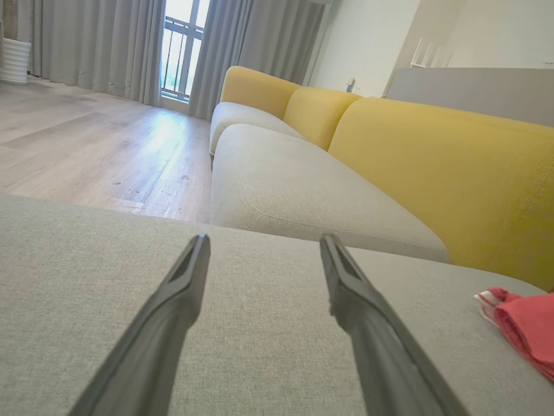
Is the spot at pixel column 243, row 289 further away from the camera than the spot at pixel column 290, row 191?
nope
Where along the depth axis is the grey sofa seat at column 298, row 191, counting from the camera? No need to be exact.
approximately 0.7 m
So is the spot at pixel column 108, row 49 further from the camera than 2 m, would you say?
yep
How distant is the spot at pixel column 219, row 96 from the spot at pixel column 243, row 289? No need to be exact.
approximately 3.5 m
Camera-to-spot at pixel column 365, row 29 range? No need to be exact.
approximately 2.2 m
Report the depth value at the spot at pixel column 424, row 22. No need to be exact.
approximately 1.7 m
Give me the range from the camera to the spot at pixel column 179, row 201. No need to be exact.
approximately 1.2 m
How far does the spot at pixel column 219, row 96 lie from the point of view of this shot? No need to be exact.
approximately 3.4 m
